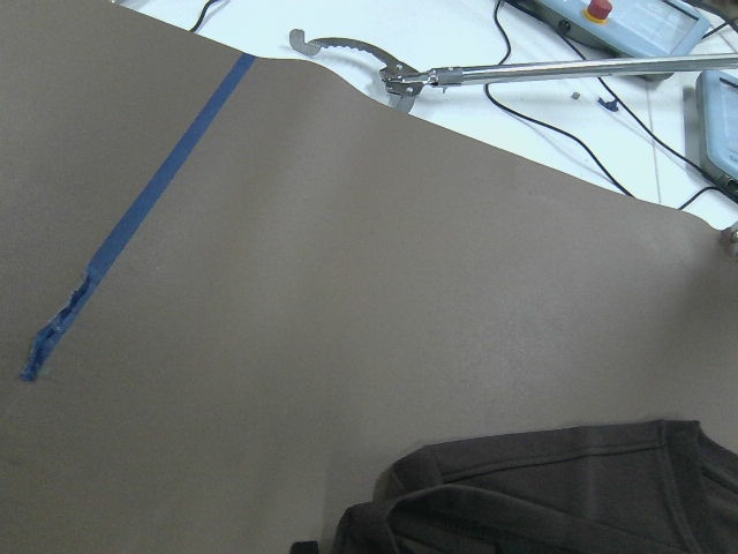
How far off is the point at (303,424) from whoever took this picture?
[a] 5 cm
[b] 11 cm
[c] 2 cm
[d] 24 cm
[d]
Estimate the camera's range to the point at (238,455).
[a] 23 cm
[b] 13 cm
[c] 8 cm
[a]
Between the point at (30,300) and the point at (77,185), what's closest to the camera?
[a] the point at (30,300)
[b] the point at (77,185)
[a]
